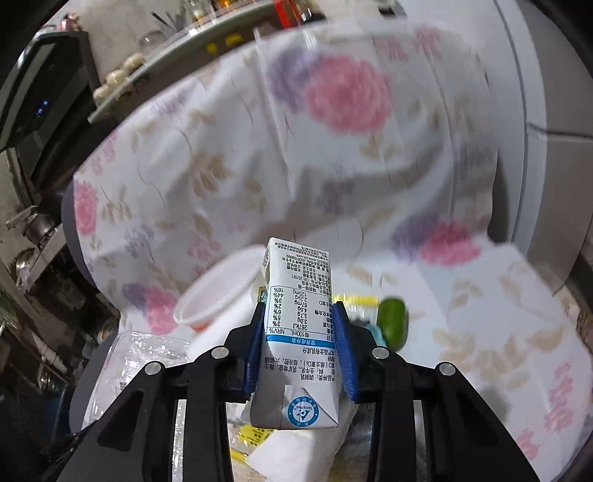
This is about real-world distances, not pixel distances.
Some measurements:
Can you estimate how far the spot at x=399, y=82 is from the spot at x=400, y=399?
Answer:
About 30.7 cm apart.
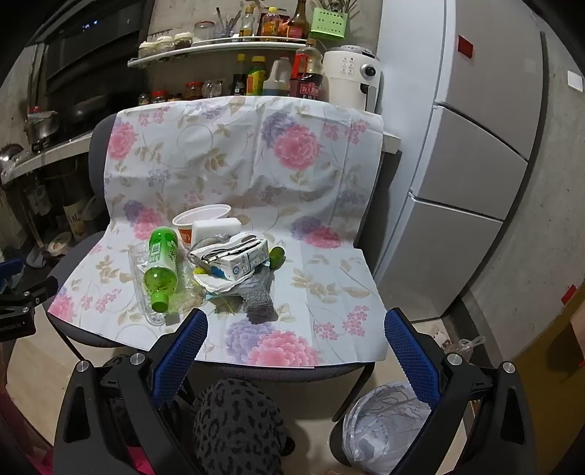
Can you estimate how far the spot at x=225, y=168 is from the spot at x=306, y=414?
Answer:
About 79.9 cm apart.
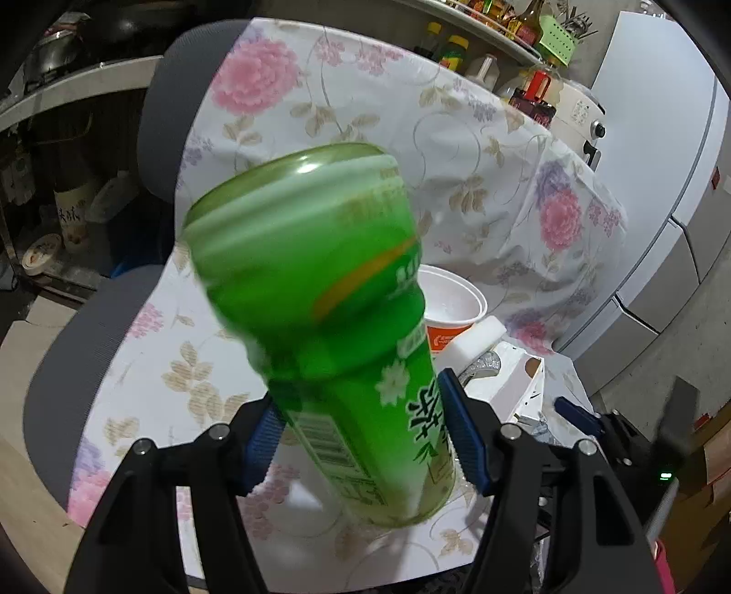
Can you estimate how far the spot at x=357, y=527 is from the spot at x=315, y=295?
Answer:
About 22.3 cm apart.
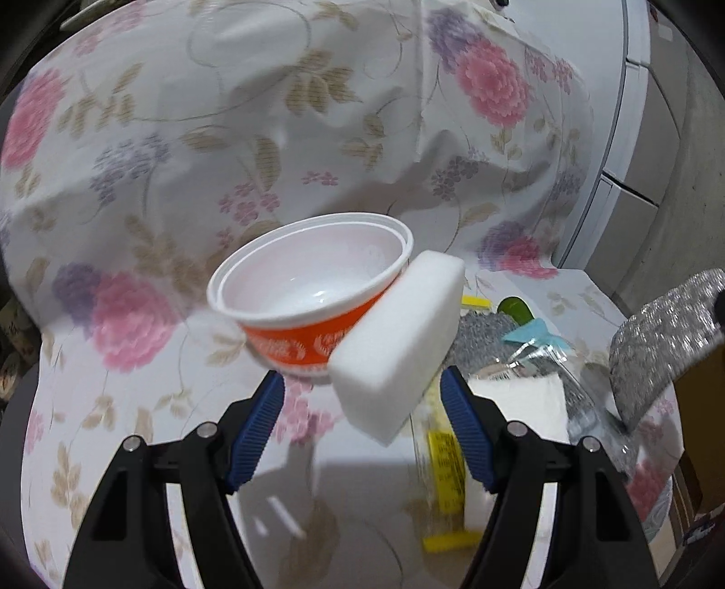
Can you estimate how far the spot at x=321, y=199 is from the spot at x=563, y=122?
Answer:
About 34.5 cm apart.
